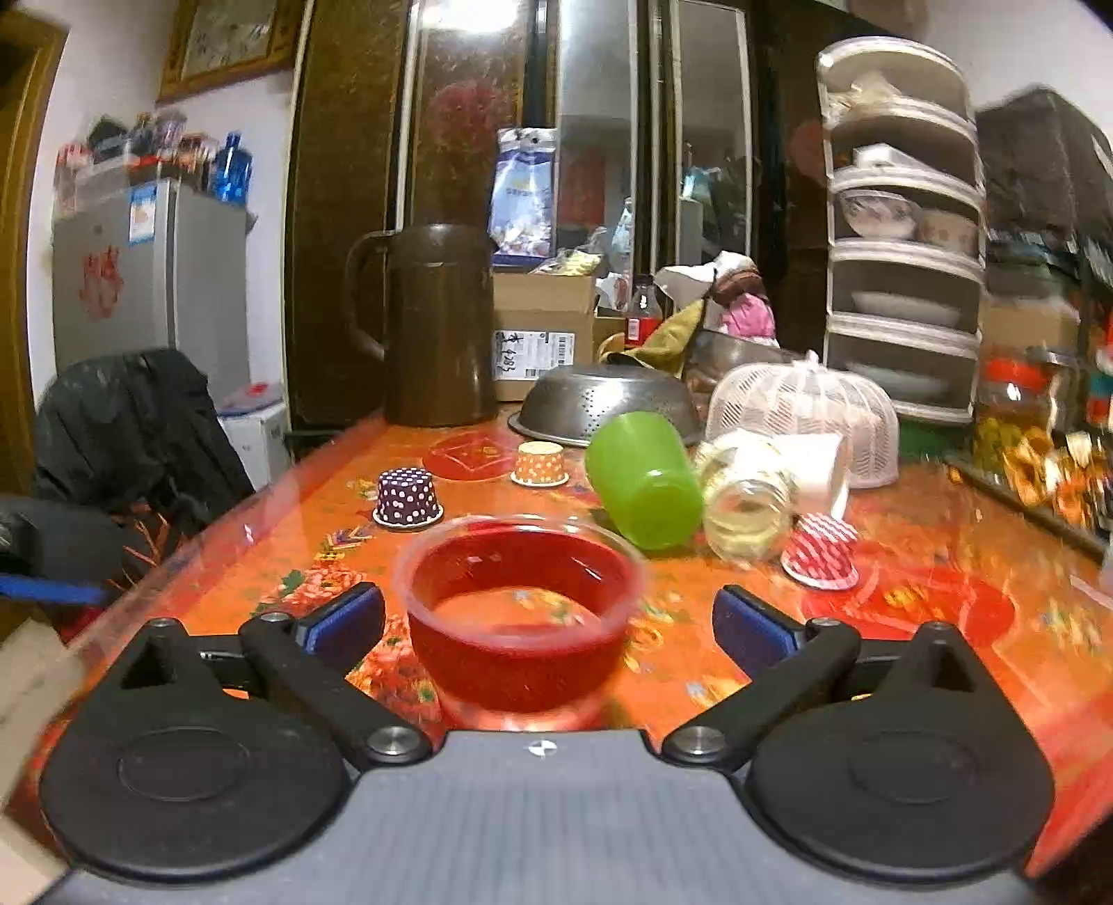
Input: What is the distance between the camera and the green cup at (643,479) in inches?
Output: 12 inches
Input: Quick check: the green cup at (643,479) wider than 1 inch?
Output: yep
